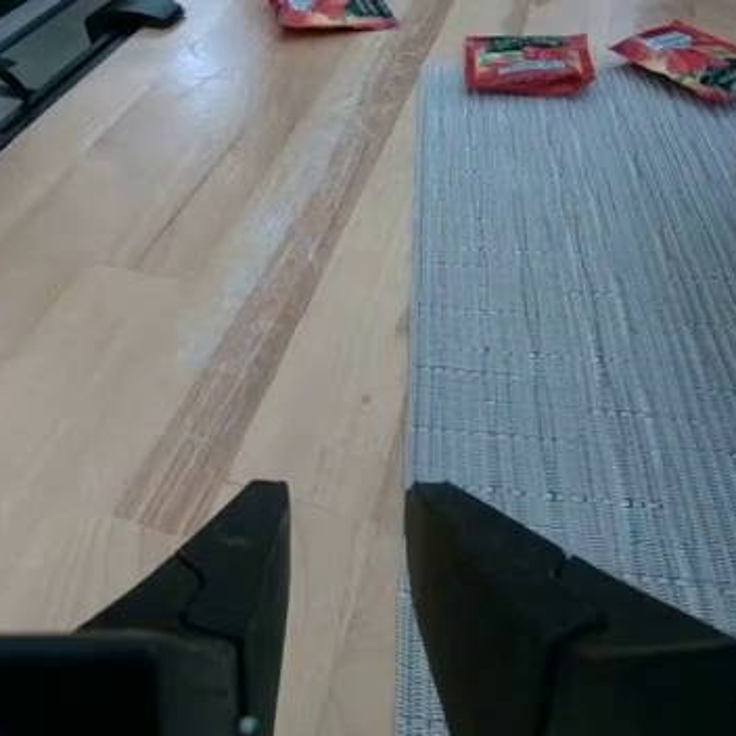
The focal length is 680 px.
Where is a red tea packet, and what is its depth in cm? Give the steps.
Location: (513, 63)
Edge pixels: (465, 66), (590, 64)
Span in pixels = sqrt((590 - 465)**2 + (66 - 64)**2) = 125 px
Actual span ~ 6.3 cm
Distance = focal length * actual span / span in pixels = 680 * 6.3 / 125 = 34.3 cm
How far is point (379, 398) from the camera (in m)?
0.224
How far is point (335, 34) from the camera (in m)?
0.408
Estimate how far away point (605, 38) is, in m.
0.385
